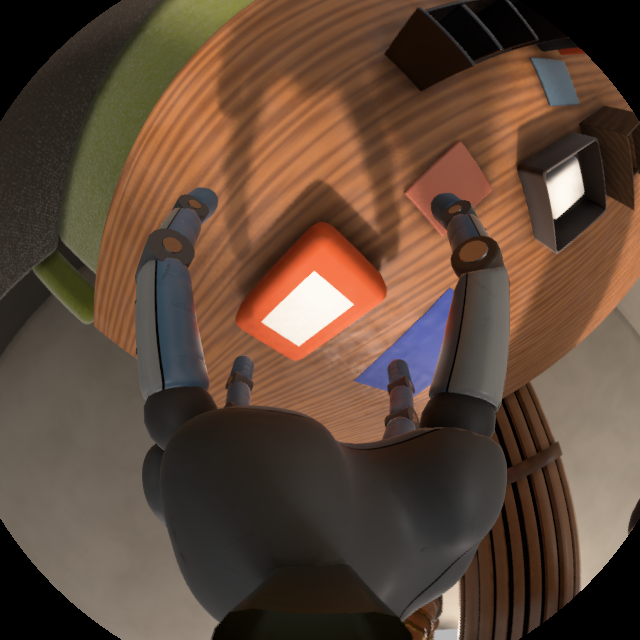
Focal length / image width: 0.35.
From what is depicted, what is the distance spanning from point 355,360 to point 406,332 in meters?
0.090

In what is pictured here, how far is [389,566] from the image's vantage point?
24 millimetres

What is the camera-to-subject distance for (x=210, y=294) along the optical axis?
0.264 metres

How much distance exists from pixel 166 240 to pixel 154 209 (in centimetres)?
19.8

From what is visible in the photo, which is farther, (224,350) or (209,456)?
(224,350)

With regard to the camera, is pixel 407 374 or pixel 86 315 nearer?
pixel 407 374

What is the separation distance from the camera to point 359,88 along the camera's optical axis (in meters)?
0.120

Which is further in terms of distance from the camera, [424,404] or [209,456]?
[424,404]

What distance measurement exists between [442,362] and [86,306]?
100.1 cm

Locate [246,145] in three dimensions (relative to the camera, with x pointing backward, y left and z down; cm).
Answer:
(-15.6, 6.7, -15.8)

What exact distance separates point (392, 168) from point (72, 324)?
59.83 inches

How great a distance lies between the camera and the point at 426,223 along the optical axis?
0.202 m

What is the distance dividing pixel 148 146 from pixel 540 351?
2.485ft

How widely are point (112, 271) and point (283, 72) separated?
337 mm

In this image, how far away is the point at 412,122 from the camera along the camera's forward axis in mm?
137

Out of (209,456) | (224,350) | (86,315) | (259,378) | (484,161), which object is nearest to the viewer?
(209,456)

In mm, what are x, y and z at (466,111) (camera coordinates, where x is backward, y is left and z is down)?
(-117, -140, -199)

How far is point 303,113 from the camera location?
0.138 metres

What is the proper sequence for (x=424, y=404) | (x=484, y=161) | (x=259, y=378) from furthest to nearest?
1. (x=424, y=404)
2. (x=259, y=378)
3. (x=484, y=161)

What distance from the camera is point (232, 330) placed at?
0.998 feet

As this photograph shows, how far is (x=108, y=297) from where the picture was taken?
26.4cm

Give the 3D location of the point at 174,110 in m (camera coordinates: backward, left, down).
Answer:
(-0.119, 0.141, -0.204)

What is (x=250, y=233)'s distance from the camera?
21.5 centimetres
